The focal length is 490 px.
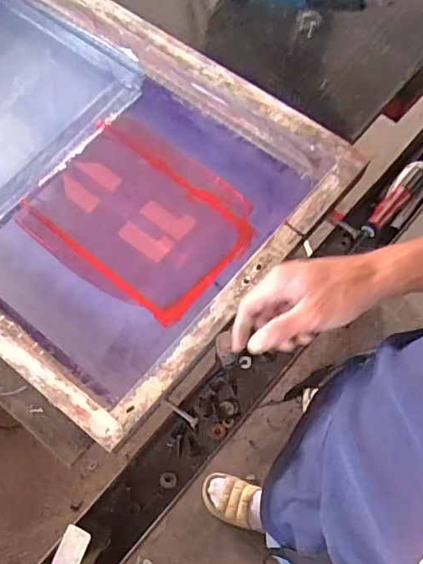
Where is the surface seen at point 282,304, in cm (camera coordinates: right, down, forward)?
(6.4, 2.5, 47.2)

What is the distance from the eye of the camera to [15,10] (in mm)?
749

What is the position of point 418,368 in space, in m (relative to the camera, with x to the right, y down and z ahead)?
(0.143, 0.064, 0.362)

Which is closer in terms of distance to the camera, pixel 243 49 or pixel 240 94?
pixel 240 94

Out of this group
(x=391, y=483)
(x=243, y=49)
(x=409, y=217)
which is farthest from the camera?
(x=243, y=49)

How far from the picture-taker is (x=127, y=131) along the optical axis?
684mm

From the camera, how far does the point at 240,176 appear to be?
2.201 feet

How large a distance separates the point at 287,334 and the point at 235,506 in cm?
86.8

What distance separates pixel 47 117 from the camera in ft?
2.239

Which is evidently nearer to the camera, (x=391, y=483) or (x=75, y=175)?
(x=391, y=483)

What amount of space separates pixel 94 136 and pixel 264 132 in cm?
21.7

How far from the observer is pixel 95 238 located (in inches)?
24.17

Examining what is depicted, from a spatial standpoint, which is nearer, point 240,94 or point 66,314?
point 66,314

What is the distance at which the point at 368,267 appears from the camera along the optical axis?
1.443ft

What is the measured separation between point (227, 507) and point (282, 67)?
36.42 inches

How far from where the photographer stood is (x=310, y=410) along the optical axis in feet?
1.764

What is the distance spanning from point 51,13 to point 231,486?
40.60 inches

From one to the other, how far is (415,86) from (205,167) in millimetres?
353

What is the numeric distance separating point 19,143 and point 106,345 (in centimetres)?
30.4

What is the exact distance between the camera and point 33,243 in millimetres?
601

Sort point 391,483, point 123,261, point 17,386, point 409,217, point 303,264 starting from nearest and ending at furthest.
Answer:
point 391,483 < point 303,264 < point 17,386 < point 123,261 < point 409,217

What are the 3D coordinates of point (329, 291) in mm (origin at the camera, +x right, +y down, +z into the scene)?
(96, 12, 435)

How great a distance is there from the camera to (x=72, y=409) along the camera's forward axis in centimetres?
48.1
